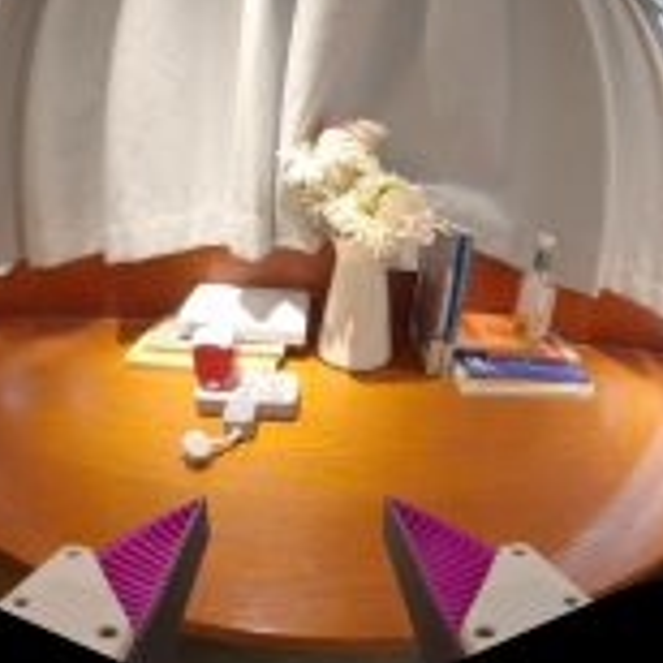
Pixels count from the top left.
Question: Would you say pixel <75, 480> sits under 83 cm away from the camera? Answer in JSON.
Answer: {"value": true}

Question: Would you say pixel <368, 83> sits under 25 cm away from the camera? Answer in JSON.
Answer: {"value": false}

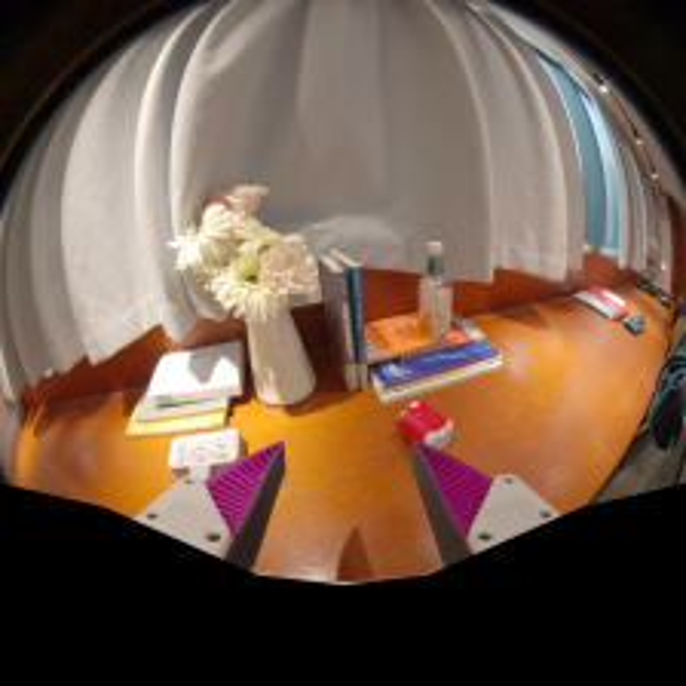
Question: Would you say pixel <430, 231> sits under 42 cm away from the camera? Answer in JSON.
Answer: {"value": false}

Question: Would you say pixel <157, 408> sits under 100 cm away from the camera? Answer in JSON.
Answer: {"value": true}

